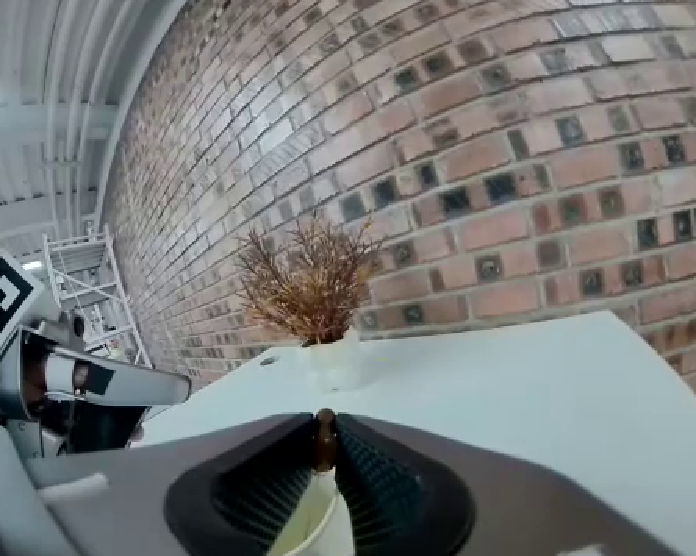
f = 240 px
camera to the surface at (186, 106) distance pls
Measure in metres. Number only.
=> 0.678
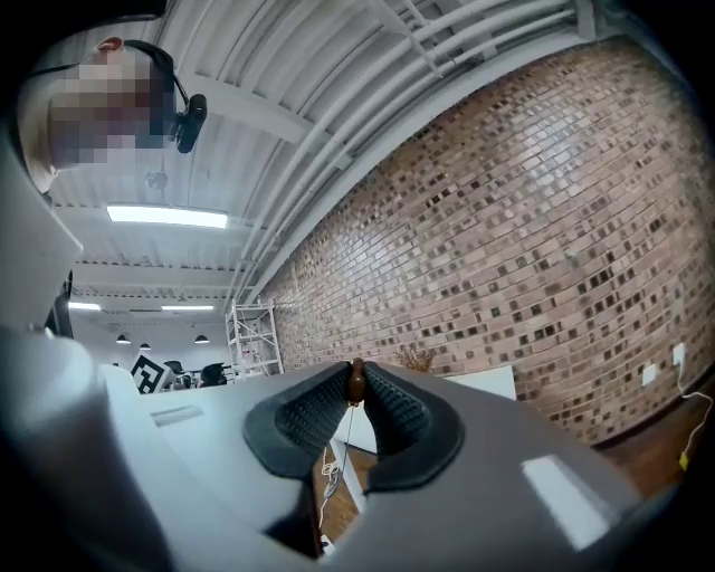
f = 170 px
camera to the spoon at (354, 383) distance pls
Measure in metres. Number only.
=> 0.097
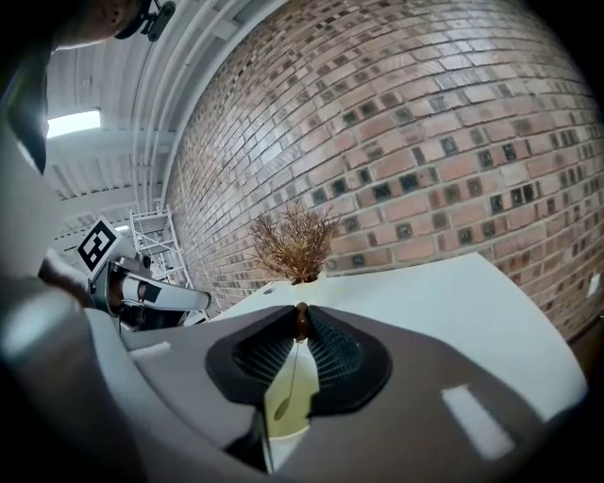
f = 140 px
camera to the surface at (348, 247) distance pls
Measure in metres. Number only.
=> 0.448
